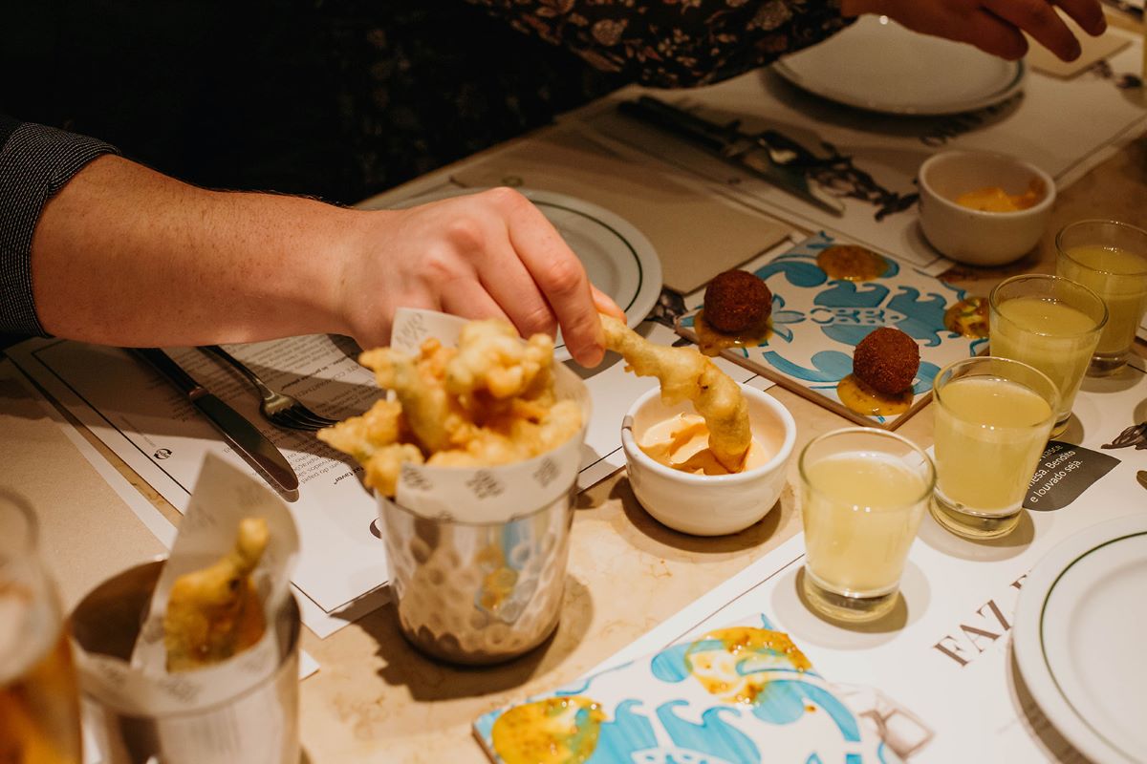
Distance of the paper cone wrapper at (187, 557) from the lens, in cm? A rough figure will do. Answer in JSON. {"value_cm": 60}
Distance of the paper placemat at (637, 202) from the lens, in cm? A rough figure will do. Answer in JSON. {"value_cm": 97}
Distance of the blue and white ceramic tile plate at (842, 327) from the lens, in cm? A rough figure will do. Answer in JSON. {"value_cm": 85}
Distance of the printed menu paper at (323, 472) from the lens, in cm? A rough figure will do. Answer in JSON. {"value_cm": 76}
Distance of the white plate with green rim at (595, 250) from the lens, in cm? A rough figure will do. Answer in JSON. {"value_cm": 90}
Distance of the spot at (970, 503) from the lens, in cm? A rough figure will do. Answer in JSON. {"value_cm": 73}
